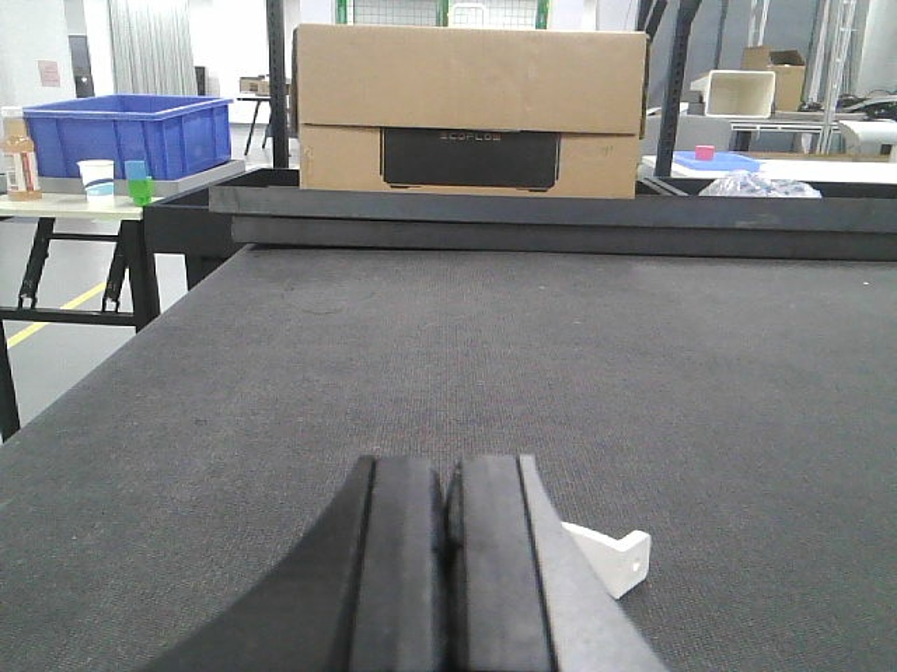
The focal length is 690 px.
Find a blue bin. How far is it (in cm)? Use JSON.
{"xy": [129, 133], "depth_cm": 137.7}
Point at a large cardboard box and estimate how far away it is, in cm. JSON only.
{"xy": [471, 109], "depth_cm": 92.2}
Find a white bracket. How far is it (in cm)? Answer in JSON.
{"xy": [617, 556], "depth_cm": 32.5}
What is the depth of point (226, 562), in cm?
34.5
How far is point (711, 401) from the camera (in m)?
0.534
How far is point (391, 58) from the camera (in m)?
0.902
